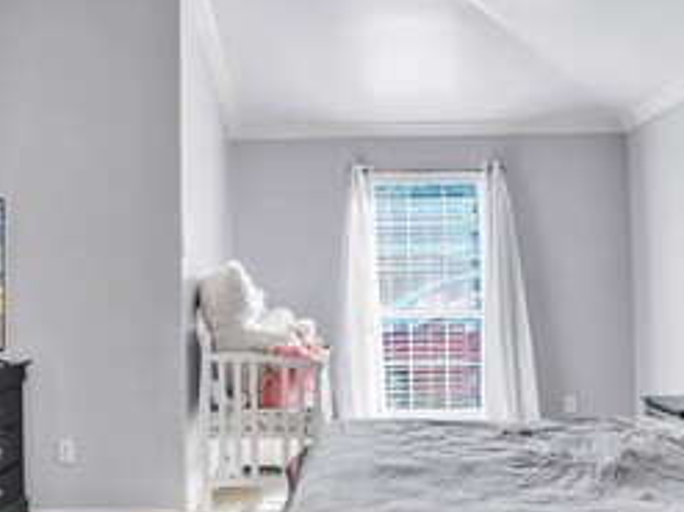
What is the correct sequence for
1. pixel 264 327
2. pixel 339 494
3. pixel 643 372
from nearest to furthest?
pixel 339 494 → pixel 264 327 → pixel 643 372

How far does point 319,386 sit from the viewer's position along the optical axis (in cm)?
409

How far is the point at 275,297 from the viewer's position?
586 centimetres

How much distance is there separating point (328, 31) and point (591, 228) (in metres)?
2.36

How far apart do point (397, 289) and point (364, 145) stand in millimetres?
1051

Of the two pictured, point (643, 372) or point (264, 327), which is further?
point (643, 372)

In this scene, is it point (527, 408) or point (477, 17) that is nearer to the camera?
point (477, 17)

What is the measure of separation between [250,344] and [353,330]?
62.6 inches

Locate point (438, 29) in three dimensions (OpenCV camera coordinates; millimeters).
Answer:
(529, -1261, 4632)

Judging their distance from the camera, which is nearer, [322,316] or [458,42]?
[458,42]

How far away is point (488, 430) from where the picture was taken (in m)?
3.00

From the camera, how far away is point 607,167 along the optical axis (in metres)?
5.78

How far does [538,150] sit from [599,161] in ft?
1.36

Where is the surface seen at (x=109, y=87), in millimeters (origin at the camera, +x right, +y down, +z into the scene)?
(-1147, -829, 4026)

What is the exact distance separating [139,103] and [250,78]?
52.9 inches

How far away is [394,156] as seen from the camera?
5.92 meters

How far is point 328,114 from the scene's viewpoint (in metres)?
5.70

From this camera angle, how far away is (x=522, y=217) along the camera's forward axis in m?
5.84

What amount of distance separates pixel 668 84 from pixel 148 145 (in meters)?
2.82

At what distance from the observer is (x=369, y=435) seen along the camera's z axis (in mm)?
2902

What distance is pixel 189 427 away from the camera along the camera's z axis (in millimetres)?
4043

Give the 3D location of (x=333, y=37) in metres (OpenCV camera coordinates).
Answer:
(-0.06, -1.25, 4.73)

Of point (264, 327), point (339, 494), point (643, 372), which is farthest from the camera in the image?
point (643, 372)
